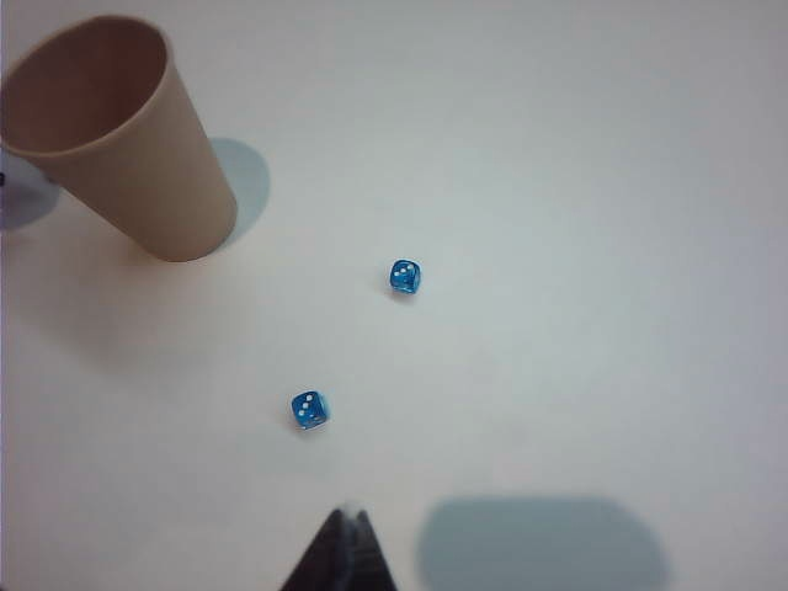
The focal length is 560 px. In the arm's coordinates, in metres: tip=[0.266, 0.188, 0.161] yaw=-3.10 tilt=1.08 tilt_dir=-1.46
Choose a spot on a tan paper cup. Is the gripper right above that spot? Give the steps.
Tan paper cup: pixel (96, 107)
Spot straight below the gripper: (422, 573)
Error right in the image ≈ -0.144 m
Error up in the image ≈ 0.186 m
Image right, in the arm's axes = (cos(yaw), sin(yaw)) = (cos(-3.10), sin(-3.10)) = (-0.999, -0.042)
Image up, in the arm's axes = (-sin(yaw), cos(yaw)) = (0.042, -0.999)
Move = error right × image right + error up × image up = -0.144 × (-0.999, -0.042) + 0.186 × (0.042, -0.999) = (0.152, -0.180) m
New position = tip + move = (0.266, 0.188) + (0.152, -0.180) = (0.418, 0.008) m
Length of the move = √(0.152² + (-0.180)²) = 0.236 m
Lined up (within 0.02 m)? 0.236 ≥ 0.02, so no
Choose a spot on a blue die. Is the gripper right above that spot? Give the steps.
Blue die: pixel (310, 409)
Spot straight below the gripper: (422, 573)
Error right in the image ≈ -0.046 m
Error up in the image ≈ 0.059 m
Image right, in the arm's axes = (cos(yaw), sin(yaw)) = (cos(-3.10), sin(-3.10)) = (-0.999, -0.042)
Image up, in the arm's axes = (-sin(yaw), cos(yaw)) = (0.042, -0.999)
Move = error right × image right + error up × image up = -0.046 × (-0.999, -0.042) + 0.059 × (0.042, -0.999) = (0.048, -0.057) m
New position = tip + move = (0.266, 0.188) + (0.048, -0.057) = (0.314, 0.131) m
Length of the move = √(0.048² + (-0.057)²) = 0.075 m
Lined up (within 0.02 m)? 0.075 ≥ 0.02, so no
